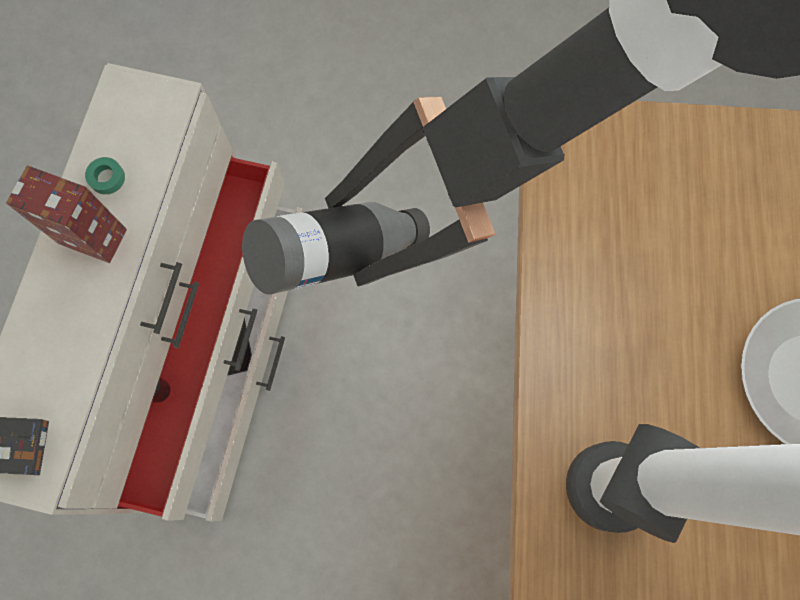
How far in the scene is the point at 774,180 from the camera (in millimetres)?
932

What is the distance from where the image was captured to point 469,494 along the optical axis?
171.4 cm

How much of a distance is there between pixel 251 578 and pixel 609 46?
157.2 centimetres

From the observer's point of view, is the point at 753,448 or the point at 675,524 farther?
the point at 675,524

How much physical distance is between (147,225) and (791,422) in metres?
0.99

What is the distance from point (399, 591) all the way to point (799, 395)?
3.494ft

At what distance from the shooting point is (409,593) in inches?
65.26

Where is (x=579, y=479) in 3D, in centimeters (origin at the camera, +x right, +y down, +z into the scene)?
(19.1, 19.1, 80.1)

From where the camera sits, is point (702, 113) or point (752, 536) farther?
point (702, 113)

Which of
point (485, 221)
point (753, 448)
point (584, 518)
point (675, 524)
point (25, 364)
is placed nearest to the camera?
point (485, 221)

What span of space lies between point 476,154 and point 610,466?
45.1 cm

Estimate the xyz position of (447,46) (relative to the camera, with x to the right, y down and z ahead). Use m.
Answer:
(0.128, -0.681, 2.023)

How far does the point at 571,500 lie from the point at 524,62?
1.48m

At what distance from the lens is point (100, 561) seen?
167.3 centimetres

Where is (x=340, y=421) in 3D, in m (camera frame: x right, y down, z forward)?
(-0.139, 0.283, 1.757)

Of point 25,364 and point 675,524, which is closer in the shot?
point 675,524

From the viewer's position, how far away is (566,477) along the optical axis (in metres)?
0.83

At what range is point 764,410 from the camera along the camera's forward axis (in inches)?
33.01

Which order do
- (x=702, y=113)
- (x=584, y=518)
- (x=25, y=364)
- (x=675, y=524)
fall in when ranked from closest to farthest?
1. (x=675, y=524)
2. (x=584, y=518)
3. (x=702, y=113)
4. (x=25, y=364)

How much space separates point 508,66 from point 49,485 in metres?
1.50

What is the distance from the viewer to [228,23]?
2.04 meters

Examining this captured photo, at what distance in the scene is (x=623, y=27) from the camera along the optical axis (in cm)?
32.5

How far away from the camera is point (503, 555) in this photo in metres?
1.68
